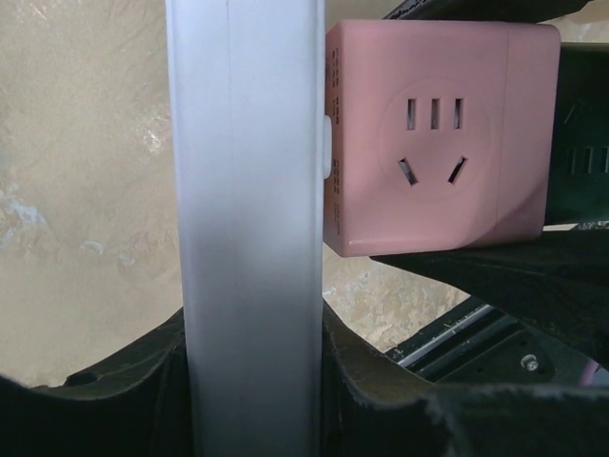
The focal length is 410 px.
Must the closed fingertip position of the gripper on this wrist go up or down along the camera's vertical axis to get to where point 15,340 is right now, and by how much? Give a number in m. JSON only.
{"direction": "down", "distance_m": 0.055}

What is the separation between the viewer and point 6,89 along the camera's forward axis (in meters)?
0.217

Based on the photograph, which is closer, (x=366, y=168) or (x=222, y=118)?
(x=222, y=118)

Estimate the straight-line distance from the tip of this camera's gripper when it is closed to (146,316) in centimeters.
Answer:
17.7

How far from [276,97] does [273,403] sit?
0.208 feet

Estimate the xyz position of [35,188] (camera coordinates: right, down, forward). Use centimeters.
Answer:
(-16.5, -2.4, 24.1)

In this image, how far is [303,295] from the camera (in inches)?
3.32

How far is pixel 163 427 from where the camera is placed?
7.2 centimetres

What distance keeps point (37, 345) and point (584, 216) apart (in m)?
0.334

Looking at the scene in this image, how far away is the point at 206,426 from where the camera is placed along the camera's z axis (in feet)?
0.288

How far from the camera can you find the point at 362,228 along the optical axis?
102mm

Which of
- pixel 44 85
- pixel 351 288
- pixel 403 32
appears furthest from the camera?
pixel 351 288

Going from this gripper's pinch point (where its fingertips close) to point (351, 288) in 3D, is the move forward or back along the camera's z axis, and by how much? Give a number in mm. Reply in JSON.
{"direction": "forward", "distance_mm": 153}

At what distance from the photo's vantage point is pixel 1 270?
26.0cm

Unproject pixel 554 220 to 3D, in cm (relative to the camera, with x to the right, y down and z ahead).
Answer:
(7.0, -0.2, 11.8)

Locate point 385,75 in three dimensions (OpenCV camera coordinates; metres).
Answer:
(0.019, -0.035, 0.095)

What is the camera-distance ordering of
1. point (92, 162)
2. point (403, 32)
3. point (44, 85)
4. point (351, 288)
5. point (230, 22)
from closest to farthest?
point (230, 22)
point (403, 32)
point (44, 85)
point (92, 162)
point (351, 288)

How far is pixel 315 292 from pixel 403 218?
33mm

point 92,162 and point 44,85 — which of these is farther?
point 92,162

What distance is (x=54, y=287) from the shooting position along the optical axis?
270mm

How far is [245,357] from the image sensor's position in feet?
0.280

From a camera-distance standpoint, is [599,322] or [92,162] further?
[92,162]

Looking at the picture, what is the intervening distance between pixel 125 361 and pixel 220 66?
6.1cm

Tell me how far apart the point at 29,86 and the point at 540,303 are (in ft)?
0.850

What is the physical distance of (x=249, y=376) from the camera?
0.283ft

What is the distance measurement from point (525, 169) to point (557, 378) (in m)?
0.340

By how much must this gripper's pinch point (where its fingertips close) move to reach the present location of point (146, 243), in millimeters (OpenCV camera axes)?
(-90, -16, 118)
